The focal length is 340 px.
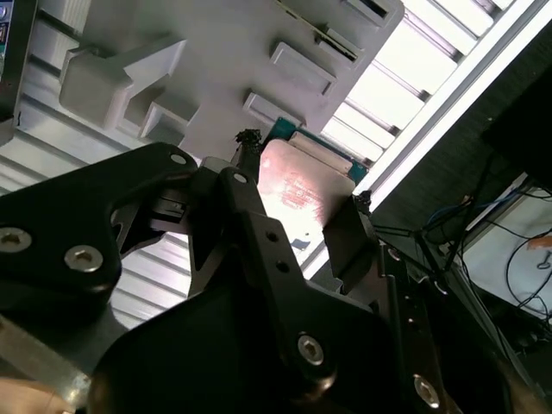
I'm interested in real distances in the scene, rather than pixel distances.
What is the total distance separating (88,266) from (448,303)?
0.323 feet

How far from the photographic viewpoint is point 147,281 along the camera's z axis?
445 millimetres

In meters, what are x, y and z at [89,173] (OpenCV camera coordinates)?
(-0.045, -0.008, 0.083)

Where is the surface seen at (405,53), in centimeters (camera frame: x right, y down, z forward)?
(11.3, -13.1, 29.2)

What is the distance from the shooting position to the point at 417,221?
1.40 m

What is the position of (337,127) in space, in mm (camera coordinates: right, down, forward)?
(61, -75, 329)

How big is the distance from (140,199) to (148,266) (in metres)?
0.37

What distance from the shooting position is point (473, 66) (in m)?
0.30

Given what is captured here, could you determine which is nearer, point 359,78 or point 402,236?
point 359,78

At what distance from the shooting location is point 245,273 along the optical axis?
0.08 meters

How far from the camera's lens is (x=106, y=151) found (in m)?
0.35

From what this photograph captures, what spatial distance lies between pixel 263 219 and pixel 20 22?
30.6 cm

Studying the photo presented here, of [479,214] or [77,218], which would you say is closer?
[77,218]

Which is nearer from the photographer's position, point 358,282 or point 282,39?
point 358,282

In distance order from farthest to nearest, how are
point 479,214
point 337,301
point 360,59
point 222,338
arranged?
1. point 479,214
2. point 360,59
3. point 337,301
4. point 222,338

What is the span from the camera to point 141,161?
0.10 metres

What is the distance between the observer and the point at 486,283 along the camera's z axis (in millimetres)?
1387

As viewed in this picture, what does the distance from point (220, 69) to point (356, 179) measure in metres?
0.20

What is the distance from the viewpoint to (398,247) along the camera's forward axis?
1.34 metres

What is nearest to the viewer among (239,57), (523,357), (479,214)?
(239,57)

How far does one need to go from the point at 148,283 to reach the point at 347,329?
1.366 ft

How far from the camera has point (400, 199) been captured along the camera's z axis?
1.36 m

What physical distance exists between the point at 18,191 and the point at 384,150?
321 mm
